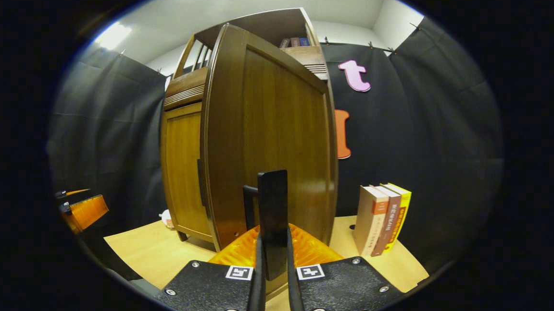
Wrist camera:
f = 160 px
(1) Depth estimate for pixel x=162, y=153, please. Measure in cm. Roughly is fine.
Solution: 43 centimeters
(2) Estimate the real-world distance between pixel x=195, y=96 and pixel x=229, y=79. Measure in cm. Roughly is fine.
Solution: 35 centimeters
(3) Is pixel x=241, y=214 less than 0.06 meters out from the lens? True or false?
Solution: false
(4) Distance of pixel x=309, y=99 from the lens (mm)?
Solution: 269 millimeters
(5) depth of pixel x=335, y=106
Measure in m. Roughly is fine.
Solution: 0.81 meters
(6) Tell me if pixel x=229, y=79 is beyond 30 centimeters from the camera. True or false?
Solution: false
